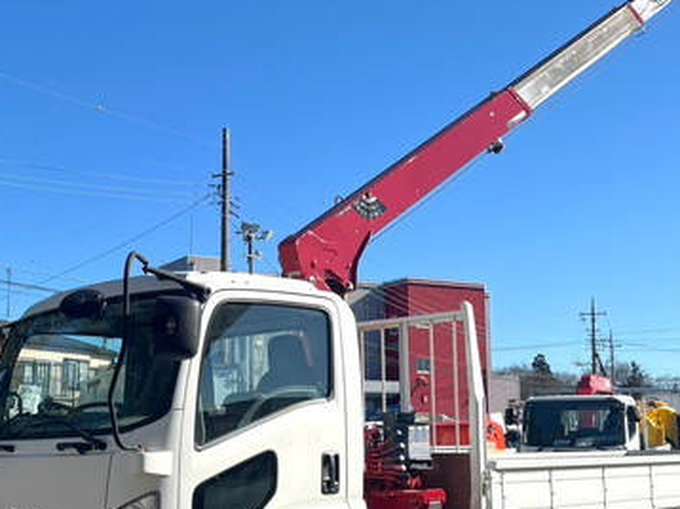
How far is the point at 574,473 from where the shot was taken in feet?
23.7

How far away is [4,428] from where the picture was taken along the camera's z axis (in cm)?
570

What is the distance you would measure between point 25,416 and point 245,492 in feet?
4.62

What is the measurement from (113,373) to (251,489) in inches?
39.0

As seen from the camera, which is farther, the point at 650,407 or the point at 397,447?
the point at 650,407

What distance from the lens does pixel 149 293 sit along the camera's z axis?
217 inches

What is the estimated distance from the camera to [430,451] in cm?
651

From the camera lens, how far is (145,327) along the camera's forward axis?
5415 mm

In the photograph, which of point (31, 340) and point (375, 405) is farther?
point (375, 405)

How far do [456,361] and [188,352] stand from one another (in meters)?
2.70

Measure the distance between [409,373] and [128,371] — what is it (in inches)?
107

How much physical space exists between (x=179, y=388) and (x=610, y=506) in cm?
409

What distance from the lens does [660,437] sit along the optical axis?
63.1ft

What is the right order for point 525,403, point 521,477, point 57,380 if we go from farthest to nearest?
point 525,403, point 521,477, point 57,380

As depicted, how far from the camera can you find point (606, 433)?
14457 millimetres

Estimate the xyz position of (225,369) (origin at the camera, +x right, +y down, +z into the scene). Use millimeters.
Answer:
(-634, 637, 5374)

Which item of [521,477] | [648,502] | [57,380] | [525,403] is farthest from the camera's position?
[525,403]

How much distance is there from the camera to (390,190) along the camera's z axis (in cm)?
917

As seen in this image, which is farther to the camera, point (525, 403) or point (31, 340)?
point (525, 403)

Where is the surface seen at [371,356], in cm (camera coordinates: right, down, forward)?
(25, 81, 776)

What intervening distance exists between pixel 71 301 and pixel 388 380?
116 inches

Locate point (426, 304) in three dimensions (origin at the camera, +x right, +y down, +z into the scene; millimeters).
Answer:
(2293, 1345, 25795)

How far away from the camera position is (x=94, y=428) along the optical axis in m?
5.18
